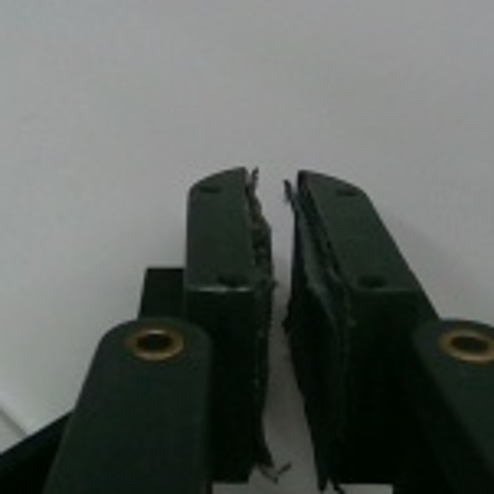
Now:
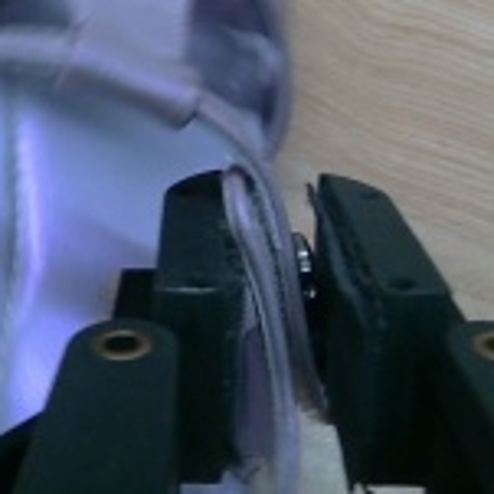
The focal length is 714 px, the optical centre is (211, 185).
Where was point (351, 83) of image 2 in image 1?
out of view
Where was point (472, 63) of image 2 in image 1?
out of view
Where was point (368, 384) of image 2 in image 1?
on the gripper
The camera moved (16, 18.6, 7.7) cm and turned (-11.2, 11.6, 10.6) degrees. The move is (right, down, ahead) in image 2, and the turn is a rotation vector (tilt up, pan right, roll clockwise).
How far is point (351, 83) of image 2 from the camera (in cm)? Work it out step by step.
In image 1: out of view, so can't triangulate
Estimated depth ≈ 17.3 cm
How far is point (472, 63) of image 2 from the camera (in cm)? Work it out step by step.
In image 1: out of view, so can't triangulate
Estimated depth ≈ 17.9 cm
